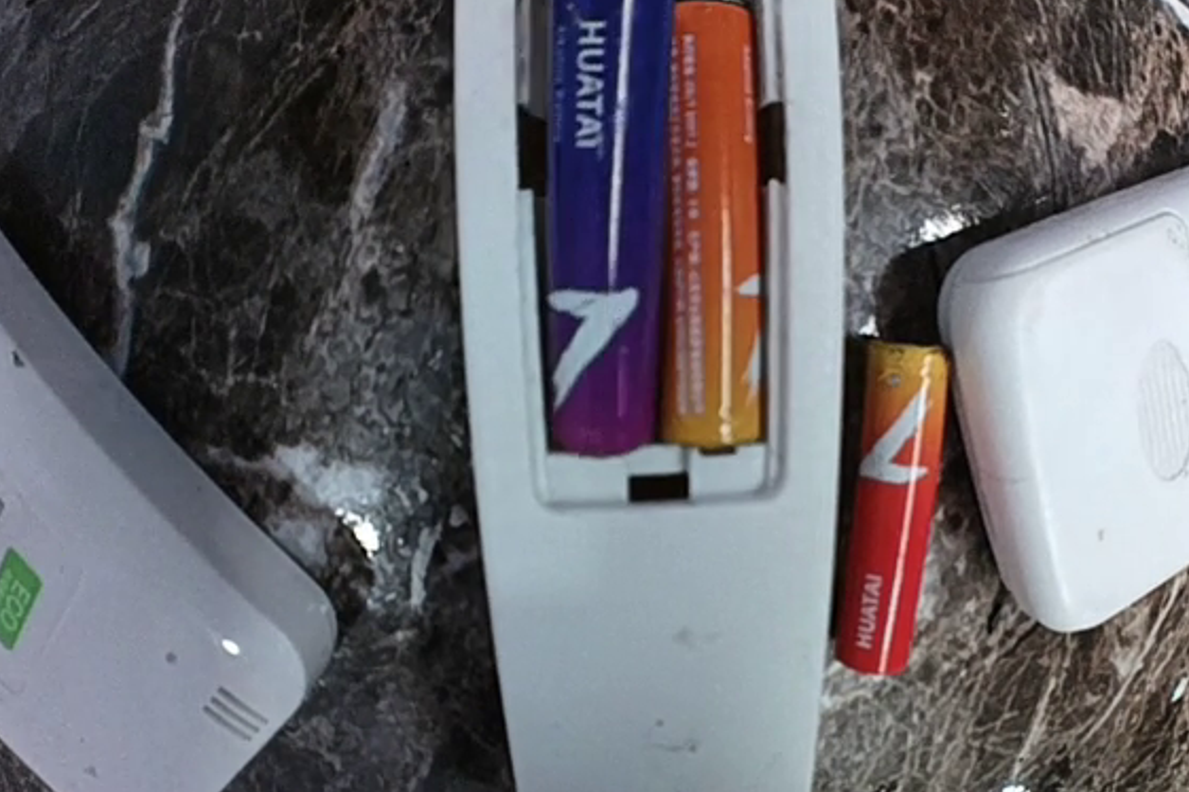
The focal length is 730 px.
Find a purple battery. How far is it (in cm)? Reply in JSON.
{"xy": [613, 20], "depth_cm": 5.5}
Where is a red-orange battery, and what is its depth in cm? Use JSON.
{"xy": [906, 375], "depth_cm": 8.0}
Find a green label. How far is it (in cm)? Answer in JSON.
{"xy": [24, 581], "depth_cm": 6.5}
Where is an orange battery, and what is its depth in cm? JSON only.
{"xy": [711, 386], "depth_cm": 6.6}
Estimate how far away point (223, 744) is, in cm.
7.3
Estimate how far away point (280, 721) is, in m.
0.073
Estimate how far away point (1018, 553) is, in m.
0.084
